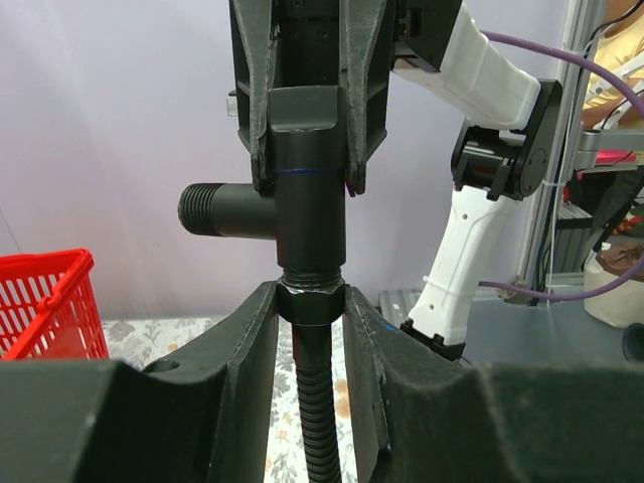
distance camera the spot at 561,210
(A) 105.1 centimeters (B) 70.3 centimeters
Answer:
A
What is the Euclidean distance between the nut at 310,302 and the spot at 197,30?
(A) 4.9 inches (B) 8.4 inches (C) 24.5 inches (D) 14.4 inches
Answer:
C
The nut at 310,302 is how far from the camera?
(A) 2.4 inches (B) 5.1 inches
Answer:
B
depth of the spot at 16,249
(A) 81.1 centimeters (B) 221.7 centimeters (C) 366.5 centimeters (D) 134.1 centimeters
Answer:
A
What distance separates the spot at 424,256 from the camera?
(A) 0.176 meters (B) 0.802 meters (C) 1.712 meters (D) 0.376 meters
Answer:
B
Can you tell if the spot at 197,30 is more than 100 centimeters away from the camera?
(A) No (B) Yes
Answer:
A
